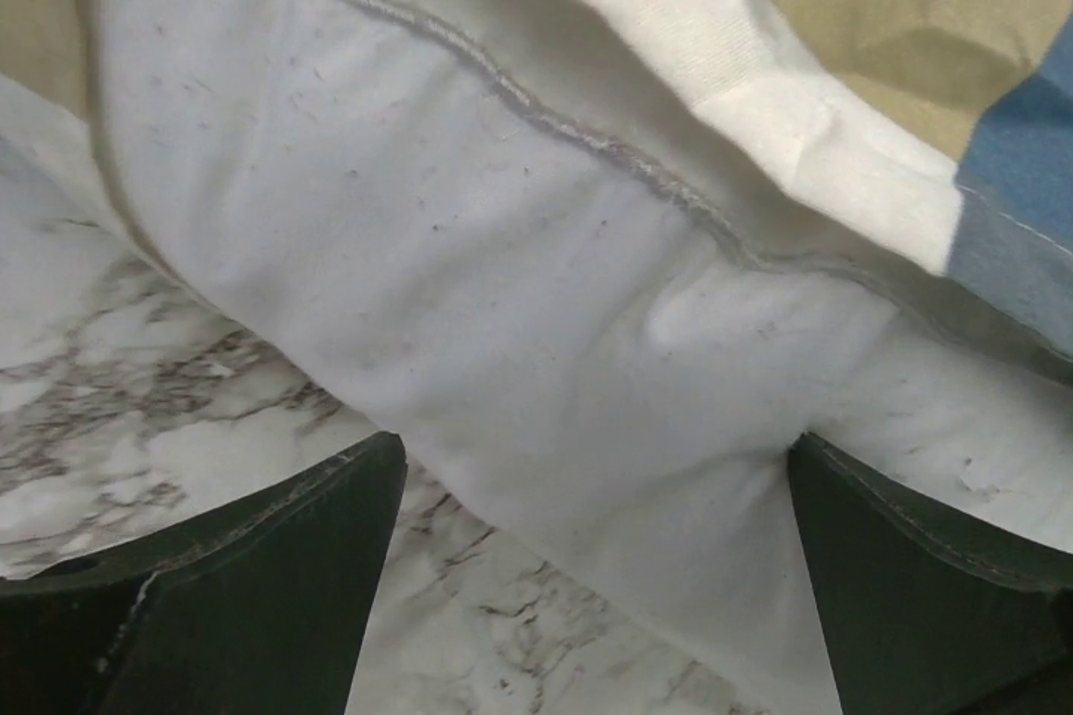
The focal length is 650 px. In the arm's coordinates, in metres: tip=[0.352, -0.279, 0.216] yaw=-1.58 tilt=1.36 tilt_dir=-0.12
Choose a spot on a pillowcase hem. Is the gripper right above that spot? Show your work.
Pillowcase hem: at (1061, 164)
Where the gripper would land: (594, 446)
Error right in the picture ≈ 0.055 m
Error up in the picture ≈ 0.037 m
Picture right, in the arm's axes = (cos(yaw), sin(yaw)) = (cos(-1.58), sin(-1.58)) = (-0.009, -1.000)
Picture up, in the arm's axes = (-sin(yaw), cos(yaw)) = (1.000, -0.009)
Move = error right · picture right + error up · picture up = 0.055 · (-0.009, -1.000) + 0.037 · (1.000, -0.009) = (0.037, -0.055) m
Goal = tip + move = (0.352, -0.279) + (0.037, -0.055) = (0.389, -0.334) m
Length of the move = √(0.037² + (-0.055)²) = 0.066 m
Lined up (within 0.02 m)? 0.066 ≥ 0.02, so no
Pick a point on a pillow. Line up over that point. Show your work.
Pillow: at (556, 297)
Where the gripper would land: (594, 446)
Error right in the picture ≈ -0.020 m
Error up in the picture ≈ 0.021 m
Picture right, in the arm's axes = (cos(yaw), sin(yaw)) = (cos(-1.58), sin(-1.58)) = (-0.009, -1.000)
Picture up, in the arm's axes = (-sin(yaw), cos(yaw)) = (1.000, -0.009)
Move = error right · picture right + error up · picture up = -0.020 · (-0.009, -1.000) + 0.021 · (1.000, -0.009) = (0.021, 0.020) m
Goal = tip + move = (0.352, -0.279) + (0.021, 0.020) = (0.373, -0.259) m
Length of the move = √(0.021² + 0.020²) = 0.029 m
Lined up to begin with (within 0.02 m)? 0.029 ≥ 0.02, so no
